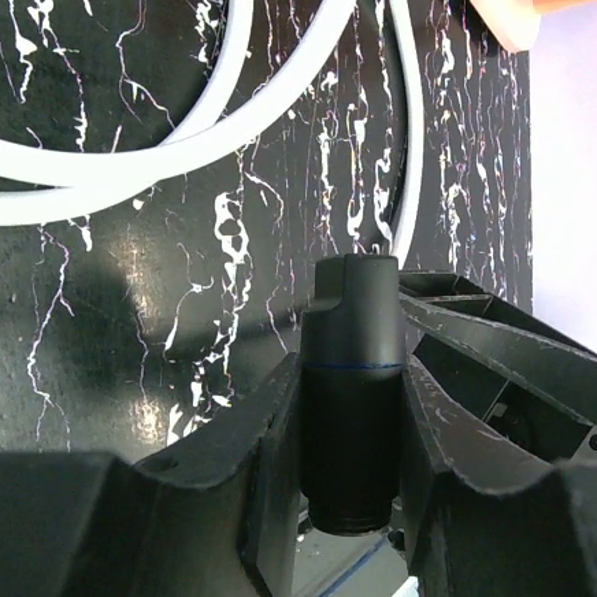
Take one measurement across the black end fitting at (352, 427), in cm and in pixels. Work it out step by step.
Physical size ≈ 6.3 cm
Endpoints: (352, 253), (352, 534)
Size in pixels = 534 − 253 = 281 px
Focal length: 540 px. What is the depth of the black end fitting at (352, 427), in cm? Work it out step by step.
Depth = focal length × physical size ÷ size in pixels = 540 × 6.3 ÷ 281 = 12.1 cm
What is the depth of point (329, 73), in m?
0.395
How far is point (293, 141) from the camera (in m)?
0.368
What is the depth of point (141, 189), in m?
0.268
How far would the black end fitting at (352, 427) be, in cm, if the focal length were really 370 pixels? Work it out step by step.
Depth = focal length × physical size ÷ size in pixels = 370 × 6.3 ÷ 281 = 8.3 cm
